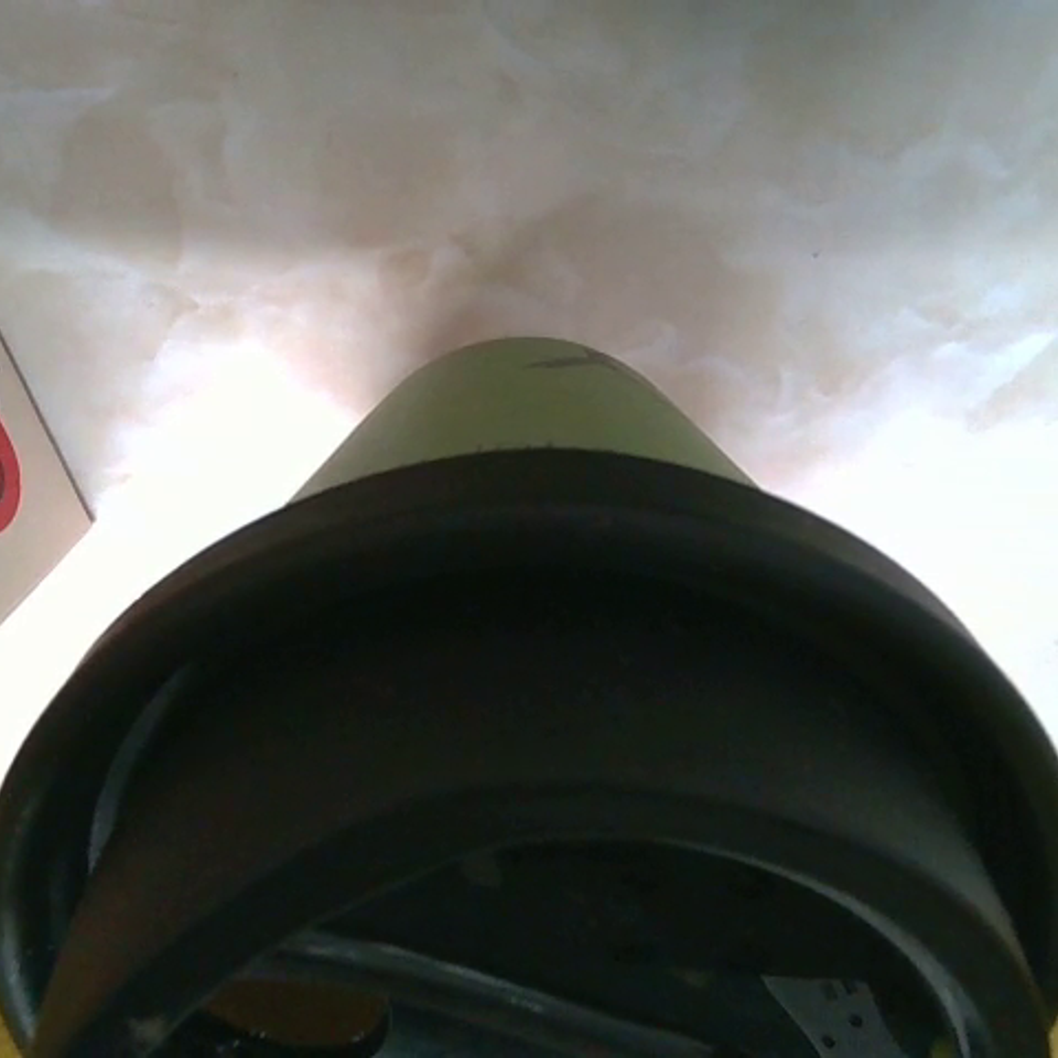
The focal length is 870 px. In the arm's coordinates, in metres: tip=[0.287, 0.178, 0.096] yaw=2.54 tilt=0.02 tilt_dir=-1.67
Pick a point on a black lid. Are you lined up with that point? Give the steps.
Black lid: pixel (560, 750)
Where the gripper would land: (539, 529)
Gap right in the image ≈ 0.001 m
Gap up in the image ≈ 0.039 m, ignoring height (the point only appears below the landing spot because of the viewpoint)
Image right, in the arm's axes = (cos(yaw), sin(yaw)) = (cos(2.54), sin(2.54)) = (-0.824, 0.566)
Image up, in the arm's axes = (-sin(yaw), cos(yaw)) = (-0.566, -0.824)
Move = gap right × image right + gap up × image up = 0.001 × (-0.824, 0.566) + 0.039 × (-0.566, -0.824) = (-0.023, -0.032) m
New position = tip + move = (0.287, 0.178) + (-0.023, -0.032) = (0.264, 0.146) m
Distance to move = √((-0.023)² + (-0.032)²) = 0.039 m
Lined up (within 0.02 m)? 0.039 ≥ 0.02, so no
